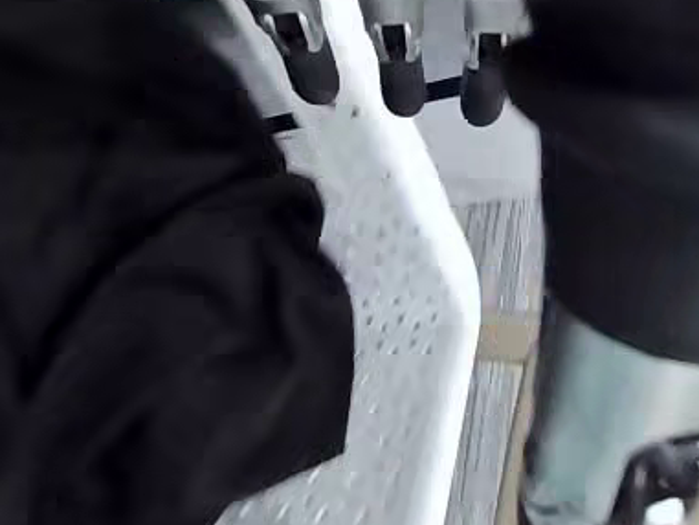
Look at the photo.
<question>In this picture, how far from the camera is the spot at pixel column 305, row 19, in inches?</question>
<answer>Depth: 5.4 inches.</answer>
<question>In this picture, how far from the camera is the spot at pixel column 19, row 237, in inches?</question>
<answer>Depth: 7.3 inches.</answer>
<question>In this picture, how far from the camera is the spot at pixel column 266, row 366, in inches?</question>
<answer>Depth: 9.1 inches.</answer>
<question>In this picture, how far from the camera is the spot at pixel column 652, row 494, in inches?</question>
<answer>Depth: 3.8 inches.</answer>
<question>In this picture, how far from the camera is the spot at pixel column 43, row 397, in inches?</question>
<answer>Depth: 7.3 inches.</answer>
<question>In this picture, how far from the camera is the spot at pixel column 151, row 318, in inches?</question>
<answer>Depth: 8.2 inches.</answer>
